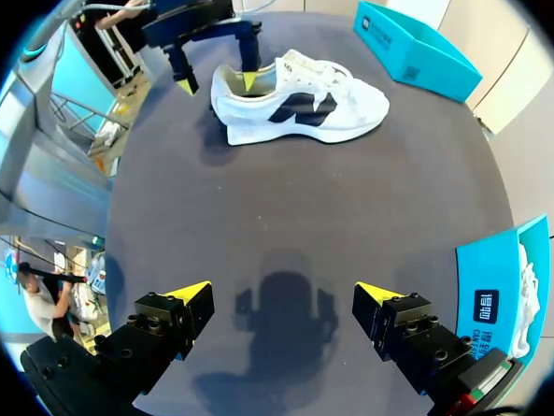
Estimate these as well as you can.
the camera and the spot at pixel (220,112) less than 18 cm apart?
no
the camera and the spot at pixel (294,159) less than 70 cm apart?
yes
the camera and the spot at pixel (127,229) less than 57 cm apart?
yes
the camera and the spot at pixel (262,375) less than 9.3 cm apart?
no
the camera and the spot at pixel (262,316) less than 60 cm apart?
yes
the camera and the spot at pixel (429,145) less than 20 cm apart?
no
